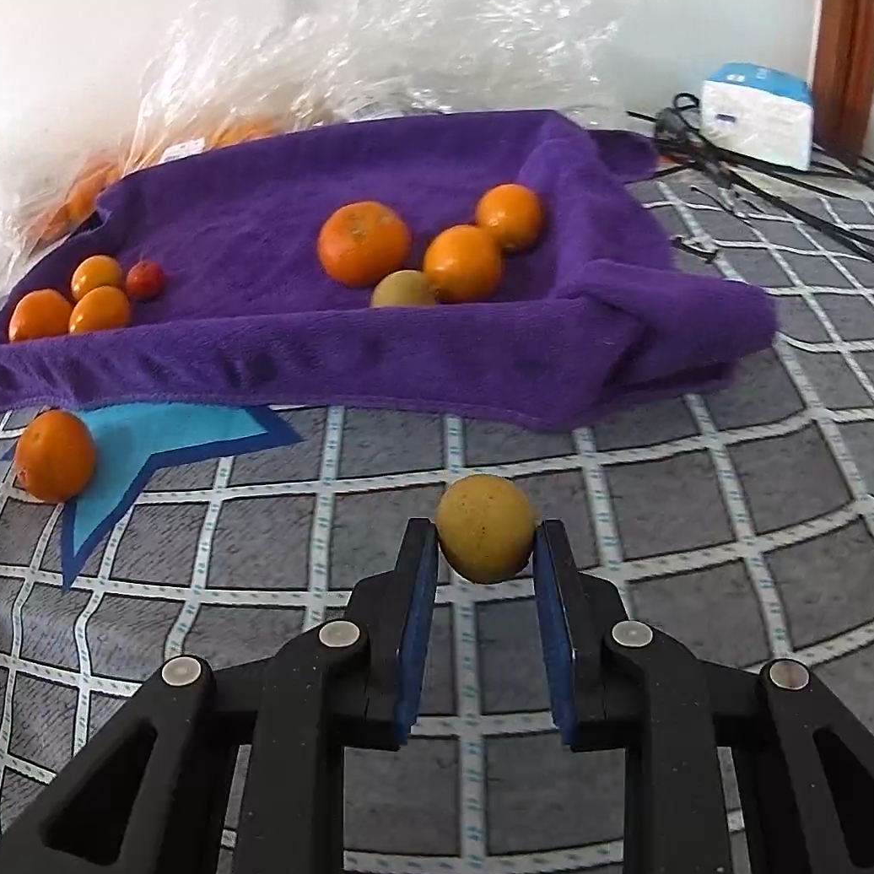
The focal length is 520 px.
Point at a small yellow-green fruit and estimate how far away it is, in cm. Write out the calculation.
Pixel: (486, 520)
Edges: (473, 581), (494, 477)
Apparent size = sqrt((494 - 473)^2 + (581 - 477)^2) = 106 px
Actual size: about 2.4 cm
Depth = focal length * actual size / apparent size = 520 * 2.4 / 106 = 11.8 cm
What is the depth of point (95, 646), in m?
0.121
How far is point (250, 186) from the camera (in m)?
0.313
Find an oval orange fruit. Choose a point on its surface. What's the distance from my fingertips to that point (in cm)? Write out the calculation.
Where the fingertips would meet: pixel (489, 546), depth: about 12.9 cm
Oval orange fruit: pixel (463, 261), depth: about 19.7 cm
Ahead = object depth - fingertip depth = 19.7 - 12.9 = 6.8 cm
Right of the fingertips: about -1.0 cm
Down from the fingertips: about -9.2 cm
Distance = sqrt(ahead^2 + right^2 + down^2) = sqrt(6.8^2 + (-1.0)^2 + (-9.2)^2) = 11.5 cm
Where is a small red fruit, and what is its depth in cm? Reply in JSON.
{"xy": [144, 283], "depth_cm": 23.1}
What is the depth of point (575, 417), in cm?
16.9
